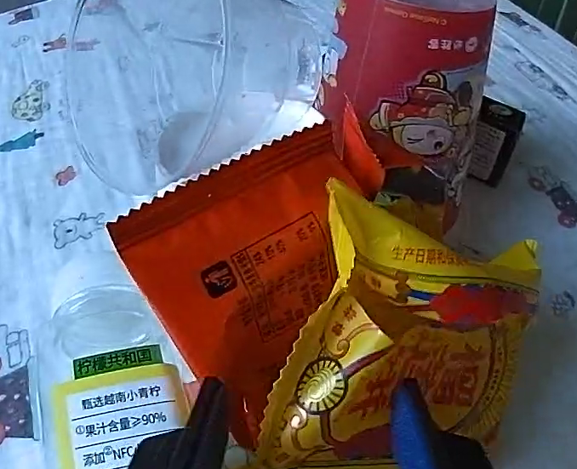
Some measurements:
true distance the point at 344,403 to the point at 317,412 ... 0.6 centimeters
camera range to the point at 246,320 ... 12.1 centimeters
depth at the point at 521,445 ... 17.0 centimeters
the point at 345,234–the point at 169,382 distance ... 6.2 centimeters
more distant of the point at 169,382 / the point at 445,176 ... the point at 445,176
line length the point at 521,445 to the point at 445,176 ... 10.8 centimeters
